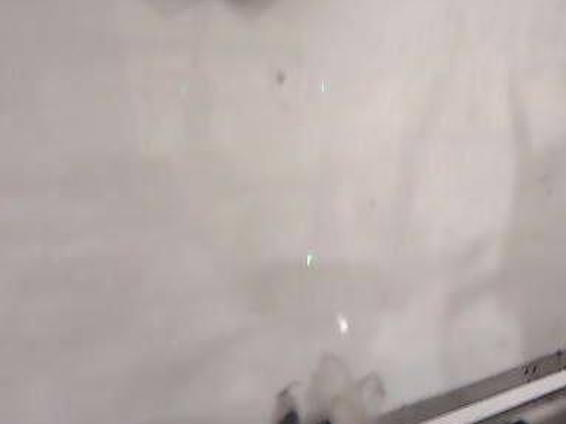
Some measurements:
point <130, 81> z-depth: 30.5 centimeters
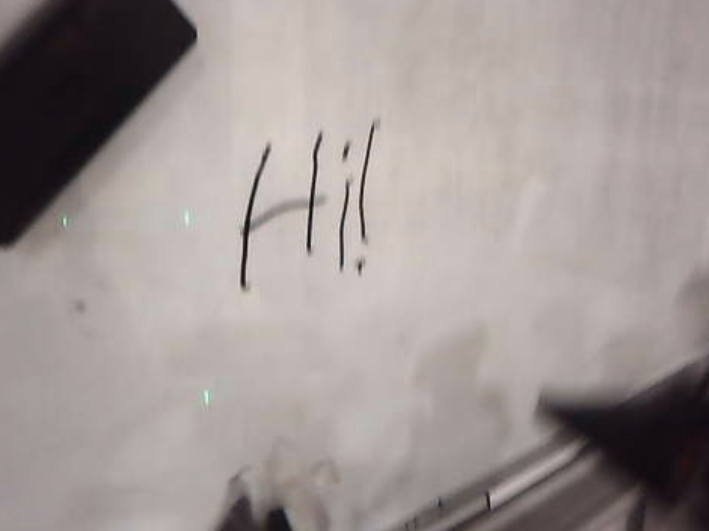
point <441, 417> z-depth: 52.7 centimeters
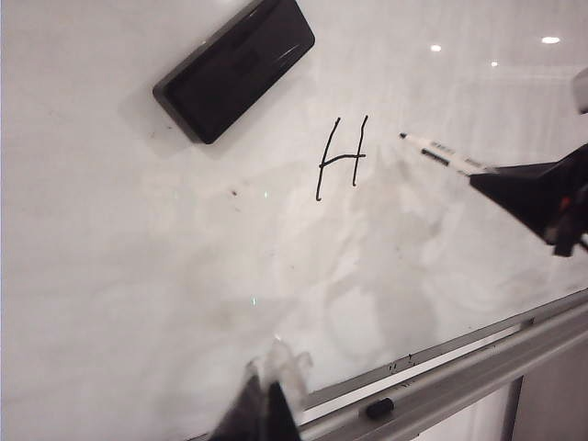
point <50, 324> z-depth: 29.0 centimeters
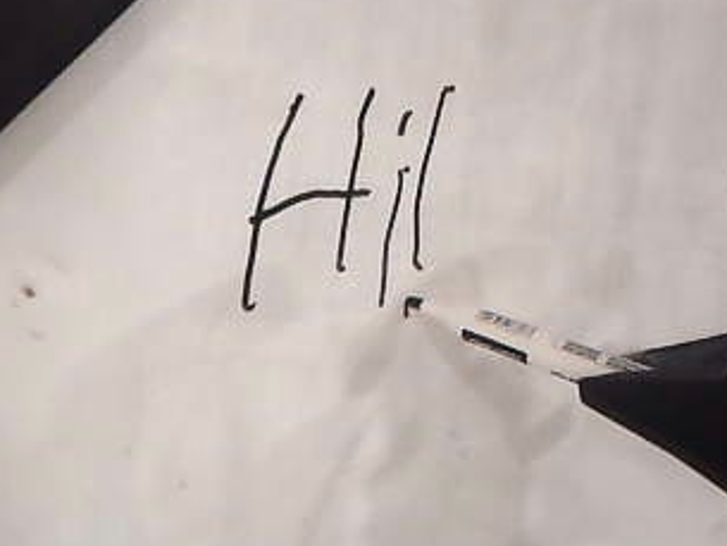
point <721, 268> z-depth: 62.0 centimeters
